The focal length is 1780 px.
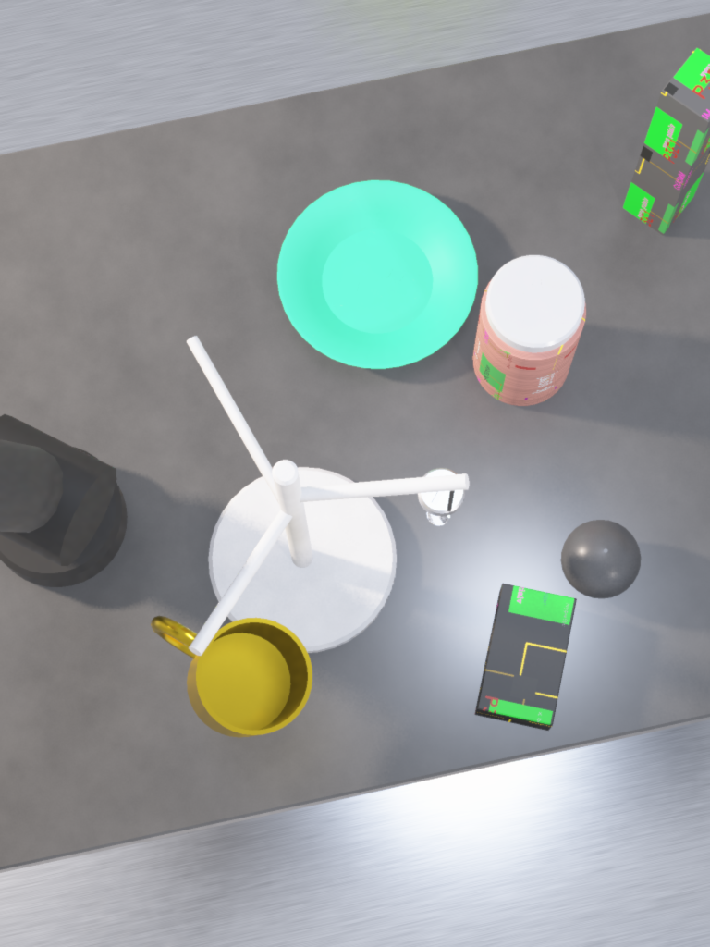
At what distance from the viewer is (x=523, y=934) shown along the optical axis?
76.61 inches

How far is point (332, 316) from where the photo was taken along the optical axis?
134.9cm

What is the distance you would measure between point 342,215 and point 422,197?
2.45 inches

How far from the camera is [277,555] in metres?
1.295

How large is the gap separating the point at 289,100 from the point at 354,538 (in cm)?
36.0

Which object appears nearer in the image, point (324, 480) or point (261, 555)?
point (261, 555)

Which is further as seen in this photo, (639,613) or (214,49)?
(214,49)

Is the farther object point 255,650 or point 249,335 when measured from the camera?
point 249,335

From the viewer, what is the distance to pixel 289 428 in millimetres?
1333

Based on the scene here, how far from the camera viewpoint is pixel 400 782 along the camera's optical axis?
1.267m

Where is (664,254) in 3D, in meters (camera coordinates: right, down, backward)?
(0.237, -0.167, -1.364)

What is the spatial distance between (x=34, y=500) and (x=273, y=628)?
0.172 meters

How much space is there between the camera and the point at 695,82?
1.184m

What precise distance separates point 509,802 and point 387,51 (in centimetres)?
93.0

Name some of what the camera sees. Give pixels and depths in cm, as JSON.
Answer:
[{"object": "ball", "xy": [601, 559], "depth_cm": 124.8}, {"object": "box", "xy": [674, 147], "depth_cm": 123.8}]

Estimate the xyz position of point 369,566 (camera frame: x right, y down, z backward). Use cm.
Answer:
(1.0, 6.7, -129.2)

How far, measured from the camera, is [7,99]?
2207 mm

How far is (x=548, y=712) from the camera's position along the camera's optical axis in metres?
1.242
